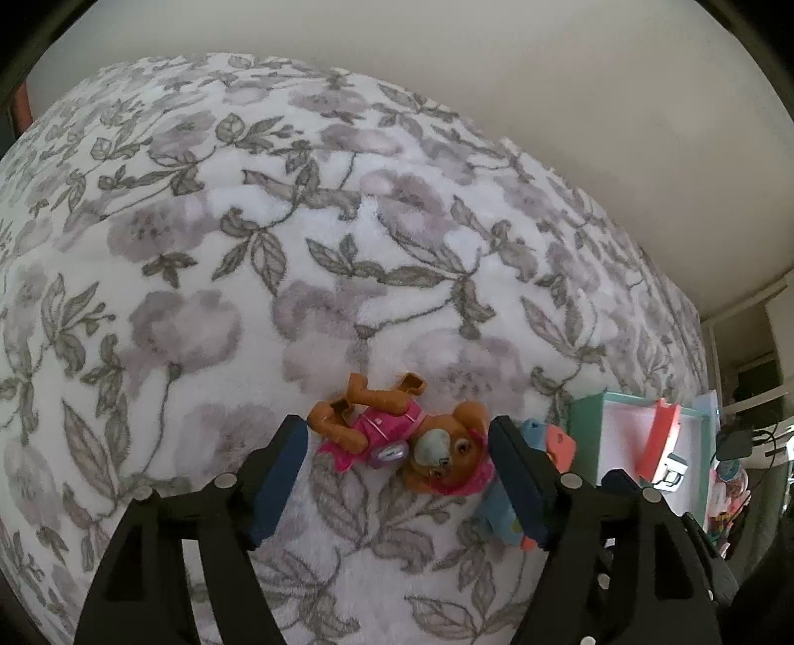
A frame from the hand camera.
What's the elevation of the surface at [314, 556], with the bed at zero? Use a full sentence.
Measured up from the bed, the surface at [314, 556] is at 0 inches.
